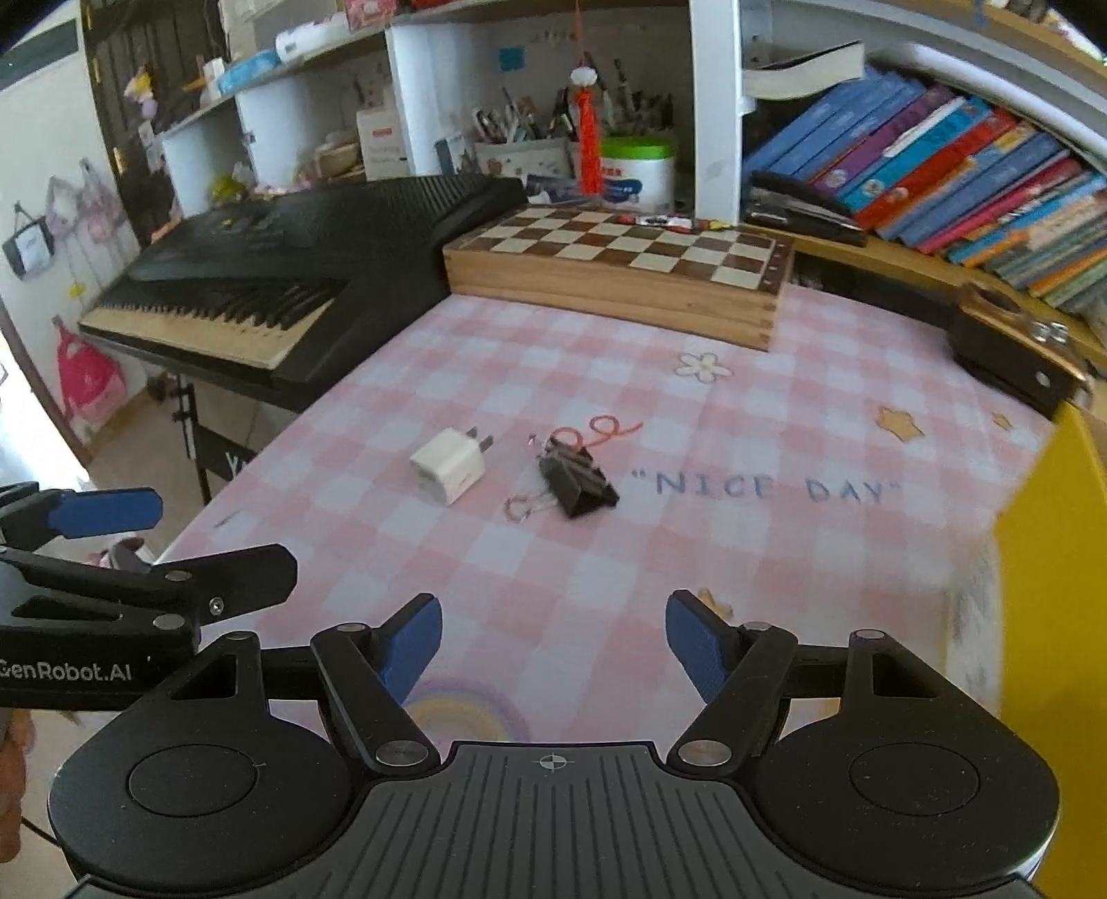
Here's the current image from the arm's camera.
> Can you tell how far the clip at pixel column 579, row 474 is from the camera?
25.3 centimetres
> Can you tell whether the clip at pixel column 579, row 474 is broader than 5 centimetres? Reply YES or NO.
NO
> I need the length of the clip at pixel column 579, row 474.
4.4 centimetres
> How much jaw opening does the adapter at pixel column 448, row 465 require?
3.3 centimetres
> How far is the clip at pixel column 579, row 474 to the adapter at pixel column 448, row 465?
6.5 centimetres
